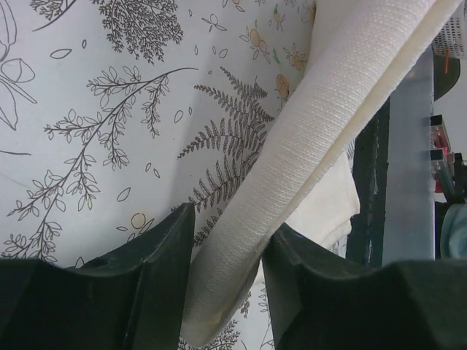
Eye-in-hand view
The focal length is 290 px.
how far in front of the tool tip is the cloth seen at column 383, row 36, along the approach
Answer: 1.8cm
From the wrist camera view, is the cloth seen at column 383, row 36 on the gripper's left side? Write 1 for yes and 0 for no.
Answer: 0
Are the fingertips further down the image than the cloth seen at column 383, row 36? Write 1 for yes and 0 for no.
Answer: 1
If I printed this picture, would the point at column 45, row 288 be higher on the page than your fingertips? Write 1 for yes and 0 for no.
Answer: 0
